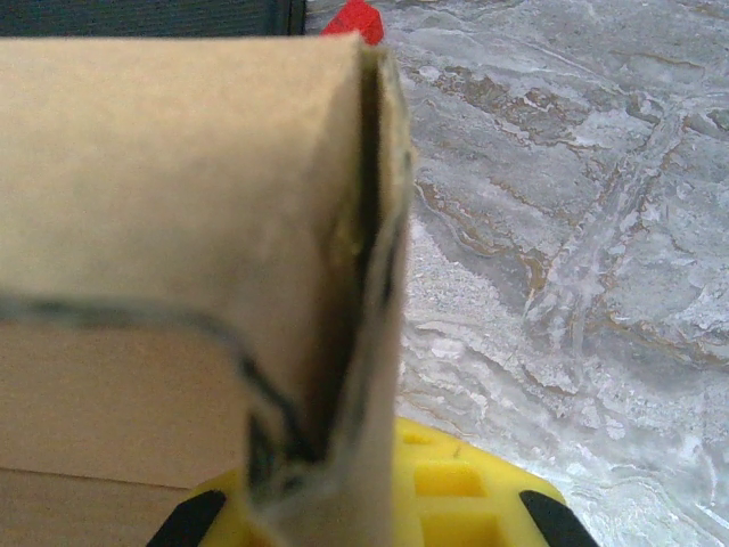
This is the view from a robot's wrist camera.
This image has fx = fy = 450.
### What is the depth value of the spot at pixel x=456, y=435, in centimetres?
32.1 centimetres.

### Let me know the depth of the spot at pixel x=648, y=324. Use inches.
12.2 inches.

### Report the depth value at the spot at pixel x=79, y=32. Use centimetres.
36.0 centimetres.

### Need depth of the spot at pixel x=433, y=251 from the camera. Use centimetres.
34.6 centimetres.

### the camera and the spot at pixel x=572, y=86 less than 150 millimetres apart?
No.

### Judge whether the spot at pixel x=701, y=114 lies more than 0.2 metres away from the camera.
Yes.

